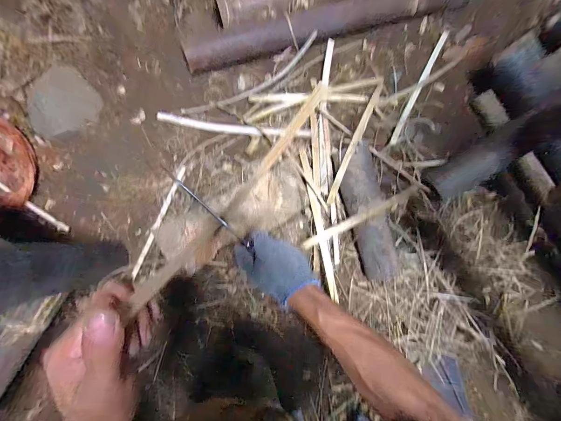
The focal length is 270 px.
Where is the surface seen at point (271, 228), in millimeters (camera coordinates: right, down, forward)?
(-17, 36, 547)

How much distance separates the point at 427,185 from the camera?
61.1 centimetres

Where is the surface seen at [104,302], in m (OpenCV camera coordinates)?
(-0.132, 0.069, 0.204)

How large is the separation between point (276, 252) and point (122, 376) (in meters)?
0.281

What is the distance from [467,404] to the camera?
59.9 cm

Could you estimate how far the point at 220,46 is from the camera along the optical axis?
0.574m

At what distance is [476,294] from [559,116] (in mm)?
371

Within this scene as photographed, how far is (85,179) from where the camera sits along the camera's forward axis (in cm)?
53.7

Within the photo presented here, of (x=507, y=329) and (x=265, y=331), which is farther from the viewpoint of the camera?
(x=507, y=329)

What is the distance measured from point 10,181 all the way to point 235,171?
1.357 feet

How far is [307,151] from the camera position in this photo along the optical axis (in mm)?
570

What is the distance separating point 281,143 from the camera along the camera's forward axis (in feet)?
1.874

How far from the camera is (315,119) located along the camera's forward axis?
22.91 inches

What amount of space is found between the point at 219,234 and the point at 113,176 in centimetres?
24.6

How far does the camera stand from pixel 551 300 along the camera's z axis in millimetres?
575

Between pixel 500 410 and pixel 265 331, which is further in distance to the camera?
pixel 500 410

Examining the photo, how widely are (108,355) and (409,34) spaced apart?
80.2cm

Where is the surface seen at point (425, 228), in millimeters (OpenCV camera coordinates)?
(315, 40, 593)

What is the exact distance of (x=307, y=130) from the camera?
57.6 cm

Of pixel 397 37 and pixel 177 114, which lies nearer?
pixel 177 114

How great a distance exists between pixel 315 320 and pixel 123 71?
2.008ft
